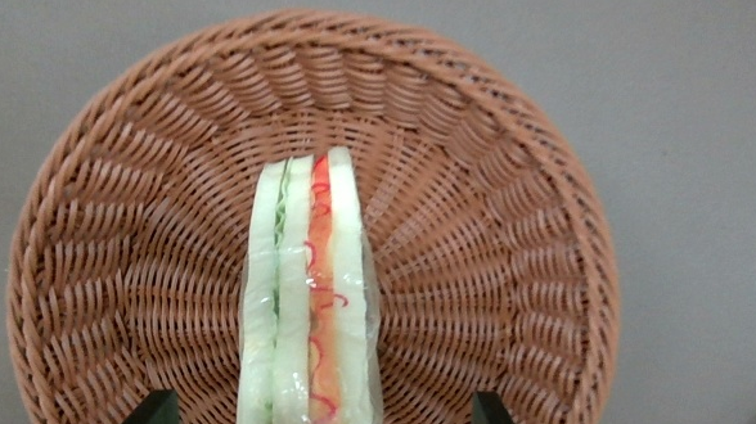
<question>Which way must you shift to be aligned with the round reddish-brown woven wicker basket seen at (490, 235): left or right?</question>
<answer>right</answer>
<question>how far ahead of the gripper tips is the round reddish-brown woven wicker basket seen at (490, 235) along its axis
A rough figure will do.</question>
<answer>12 cm</answer>
